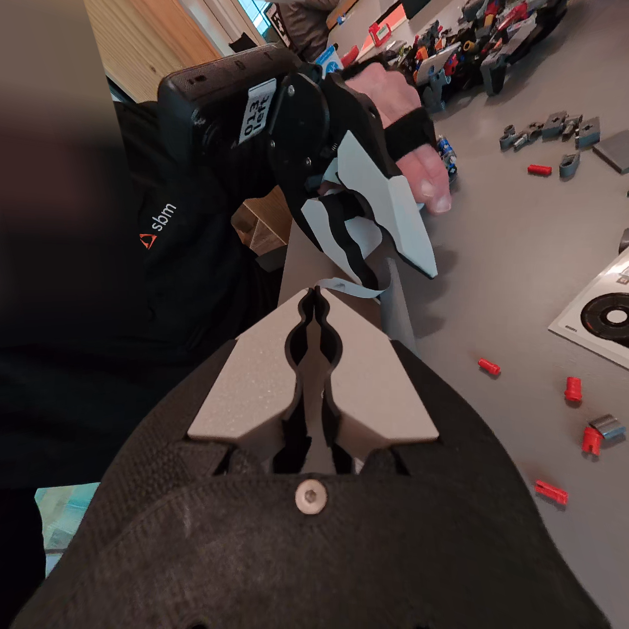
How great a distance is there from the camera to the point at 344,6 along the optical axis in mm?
1339

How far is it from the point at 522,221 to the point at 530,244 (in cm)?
2.2

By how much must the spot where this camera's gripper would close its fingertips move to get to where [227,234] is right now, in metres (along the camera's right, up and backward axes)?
(-0.139, 0.113, -0.270)

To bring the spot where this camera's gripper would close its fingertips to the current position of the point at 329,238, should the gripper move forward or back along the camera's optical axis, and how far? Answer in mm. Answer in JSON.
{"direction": "forward", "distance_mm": 52}

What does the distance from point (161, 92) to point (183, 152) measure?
2.6 centimetres

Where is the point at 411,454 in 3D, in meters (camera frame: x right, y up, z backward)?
(0.022, -0.032, -0.060)

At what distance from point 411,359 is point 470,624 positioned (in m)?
0.058

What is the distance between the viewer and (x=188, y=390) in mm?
75

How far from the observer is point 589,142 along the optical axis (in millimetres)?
177

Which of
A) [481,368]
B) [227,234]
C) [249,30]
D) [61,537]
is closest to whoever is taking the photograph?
[481,368]

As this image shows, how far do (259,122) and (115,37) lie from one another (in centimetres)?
67.8

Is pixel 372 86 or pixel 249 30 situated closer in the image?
pixel 372 86

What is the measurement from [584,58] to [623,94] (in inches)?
2.77

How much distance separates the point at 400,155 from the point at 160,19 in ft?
2.353

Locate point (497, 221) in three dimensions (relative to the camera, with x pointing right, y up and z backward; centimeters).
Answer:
(13.4, 6.8, -19.3)

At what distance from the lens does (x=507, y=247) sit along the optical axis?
0.178 meters

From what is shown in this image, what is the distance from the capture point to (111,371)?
293 mm

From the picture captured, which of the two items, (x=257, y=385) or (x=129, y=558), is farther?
(x=257, y=385)

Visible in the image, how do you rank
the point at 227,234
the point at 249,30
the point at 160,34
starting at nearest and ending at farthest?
the point at 227,234, the point at 160,34, the point at 249,30

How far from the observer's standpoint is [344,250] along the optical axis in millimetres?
199

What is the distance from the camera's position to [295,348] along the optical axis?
0.335ft

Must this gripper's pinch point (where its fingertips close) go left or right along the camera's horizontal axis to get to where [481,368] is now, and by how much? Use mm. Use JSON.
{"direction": "right", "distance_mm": 96}

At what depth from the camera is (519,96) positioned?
243 millimetres

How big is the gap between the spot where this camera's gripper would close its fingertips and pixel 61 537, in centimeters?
285.3

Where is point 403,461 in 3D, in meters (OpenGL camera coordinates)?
(0.020, -0.033, -0.059)

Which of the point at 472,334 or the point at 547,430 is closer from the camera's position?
the point at 547,430

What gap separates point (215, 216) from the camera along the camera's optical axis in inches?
15.68
